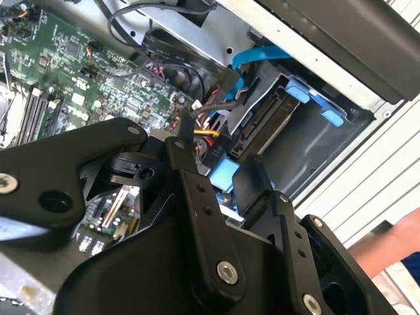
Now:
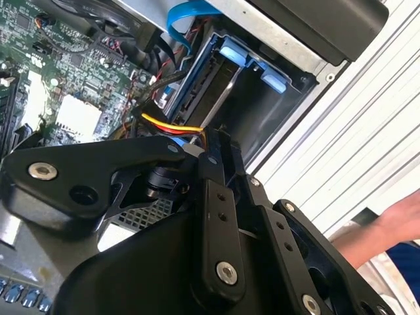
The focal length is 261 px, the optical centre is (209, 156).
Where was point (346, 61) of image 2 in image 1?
[403, 100]
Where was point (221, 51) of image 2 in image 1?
[288, 90]
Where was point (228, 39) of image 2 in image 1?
[293, 79]
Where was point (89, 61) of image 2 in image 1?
[131, 84]
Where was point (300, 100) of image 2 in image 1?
[354, 131]
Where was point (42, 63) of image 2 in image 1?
[87, 86]
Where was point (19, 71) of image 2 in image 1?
[64, 93]
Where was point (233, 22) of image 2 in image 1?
[298, 64]
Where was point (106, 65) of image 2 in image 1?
[148, 88]
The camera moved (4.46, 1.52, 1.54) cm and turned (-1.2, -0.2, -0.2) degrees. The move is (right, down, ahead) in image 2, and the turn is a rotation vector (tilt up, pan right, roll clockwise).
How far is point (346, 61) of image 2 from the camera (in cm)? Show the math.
Match in image 1: (403, 100)
Lens distortion: small
Corrected for the turn = (403, 100) rotated by (1.2, 0.2, 0.2) degrees = (406, 95)
Shift in x = 406 - 346 = 60 px
Pixels from centre = 406 - 209 = 197 px
Depth = (focal length · move right - pixels from centre · move ahead) / shift = (261 · 4.46 - 197 · 1.54) / 60 = (1164.06 - 303.38) / 60 = 860.68 / 60 = 14.3 cm
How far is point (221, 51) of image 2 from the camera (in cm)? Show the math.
Match in image 1: (288, 90)
Lens distortion: small
Corrected for the turn = (288, 90) rotated by (1.2, 0.2, 0.2) degrees = (290, 84)
Shift in x = 290 - 221 = 69 px
Pixels from centre = 290 - 209 = 81 px
Depth = (focal length · move right - pixels from centre · move ahead) / shift = (261 · 4.46 - 81 · 1.54) / 69 = (1164.06 - 124.74) / 69 = 1039.32 / 69 = 15.1 cm
